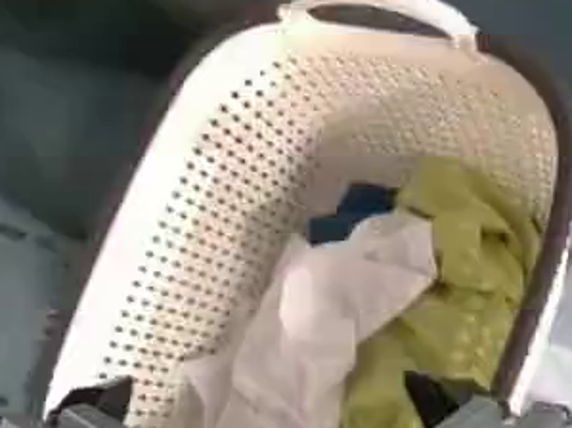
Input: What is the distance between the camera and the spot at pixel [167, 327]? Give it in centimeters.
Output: Around 51.0 centimeters.
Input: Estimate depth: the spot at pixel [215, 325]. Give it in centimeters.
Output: 54.5 centimeters, roughly.
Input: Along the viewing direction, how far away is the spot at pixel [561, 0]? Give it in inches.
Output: It's about 21.1 inches away.
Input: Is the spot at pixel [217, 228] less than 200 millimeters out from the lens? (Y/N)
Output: N
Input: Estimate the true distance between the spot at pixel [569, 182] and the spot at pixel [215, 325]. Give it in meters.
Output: Roughly 0.328 meters in a straight line.
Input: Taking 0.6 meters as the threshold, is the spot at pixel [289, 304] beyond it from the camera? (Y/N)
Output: N
